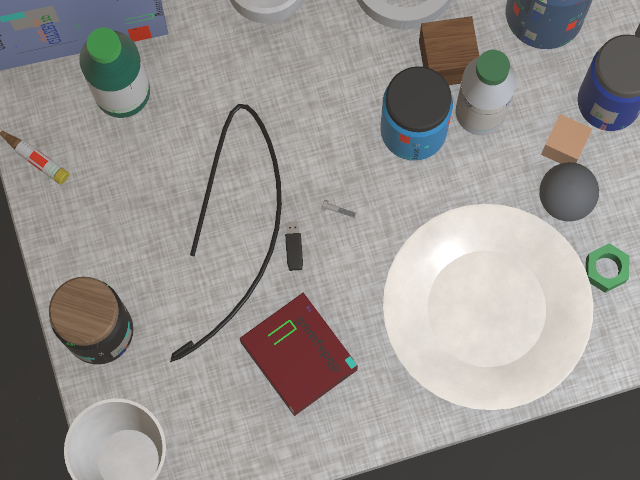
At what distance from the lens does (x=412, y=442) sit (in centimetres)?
154.7

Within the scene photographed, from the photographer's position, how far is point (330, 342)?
154.0 cm

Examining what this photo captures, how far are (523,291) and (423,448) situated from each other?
0.179 metres

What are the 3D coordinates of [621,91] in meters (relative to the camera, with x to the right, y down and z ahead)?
(0.276, -0.136, 1.507)

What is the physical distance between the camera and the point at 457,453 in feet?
7.277

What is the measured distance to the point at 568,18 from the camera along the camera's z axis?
1553 mm

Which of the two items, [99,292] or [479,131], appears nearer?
[99,292]

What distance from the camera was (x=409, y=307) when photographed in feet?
5.138

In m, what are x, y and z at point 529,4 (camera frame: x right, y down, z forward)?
(0.197, -0.221, 1.543)

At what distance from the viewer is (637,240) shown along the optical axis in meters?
1.590

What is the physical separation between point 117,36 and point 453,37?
1.069 ft

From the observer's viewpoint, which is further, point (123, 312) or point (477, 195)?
point (477, 195)

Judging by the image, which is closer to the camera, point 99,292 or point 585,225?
point 99,292

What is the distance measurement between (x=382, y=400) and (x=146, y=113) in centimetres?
36.7

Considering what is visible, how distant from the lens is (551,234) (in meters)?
1.574

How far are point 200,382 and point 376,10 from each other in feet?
1.325

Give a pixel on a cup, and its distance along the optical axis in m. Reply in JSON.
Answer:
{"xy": [115, 443], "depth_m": 1.546}

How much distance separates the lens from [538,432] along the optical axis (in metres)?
2.224
